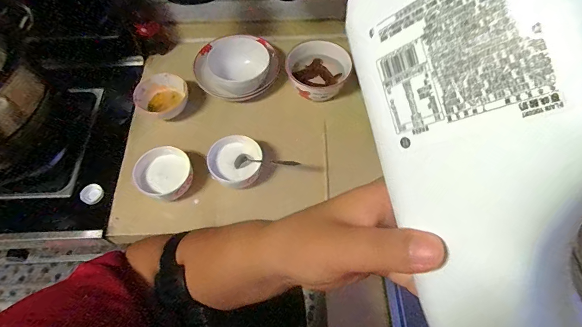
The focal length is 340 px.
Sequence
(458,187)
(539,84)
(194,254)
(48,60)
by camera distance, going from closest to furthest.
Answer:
1. (539,84)
2. (458,187)
3. (194,254)
4. (48,60)

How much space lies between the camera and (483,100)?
13.8 centimetres

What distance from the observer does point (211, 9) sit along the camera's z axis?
0.840m

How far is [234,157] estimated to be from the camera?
682 millimetres

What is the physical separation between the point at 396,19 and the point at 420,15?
0.037ft

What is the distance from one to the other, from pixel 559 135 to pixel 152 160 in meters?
0.644

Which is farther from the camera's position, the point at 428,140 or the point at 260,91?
the point at 260,91

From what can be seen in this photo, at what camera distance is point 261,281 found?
25.0 centimetres

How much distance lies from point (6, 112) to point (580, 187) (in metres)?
0.742

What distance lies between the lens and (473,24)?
0.136 metres

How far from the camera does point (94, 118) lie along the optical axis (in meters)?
0.800

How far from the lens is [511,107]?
0.132 meters

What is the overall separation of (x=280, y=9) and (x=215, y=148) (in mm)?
416

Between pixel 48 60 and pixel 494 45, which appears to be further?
pixel 48 60

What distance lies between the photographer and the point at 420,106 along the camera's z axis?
15.8 centimetres

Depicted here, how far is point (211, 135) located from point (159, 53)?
28.5 cm

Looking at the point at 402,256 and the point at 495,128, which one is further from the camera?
the point at 402,256

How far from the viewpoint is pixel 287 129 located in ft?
2.666

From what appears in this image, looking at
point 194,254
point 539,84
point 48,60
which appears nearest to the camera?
point 539,84

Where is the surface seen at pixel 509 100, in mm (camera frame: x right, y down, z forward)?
(84, -24, 132)

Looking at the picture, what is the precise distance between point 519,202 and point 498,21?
2.83 inches

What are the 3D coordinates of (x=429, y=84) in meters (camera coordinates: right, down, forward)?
(0.062, -0.035, 0.153)

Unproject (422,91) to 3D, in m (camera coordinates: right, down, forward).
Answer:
(0.060, -0.033, 0.155)
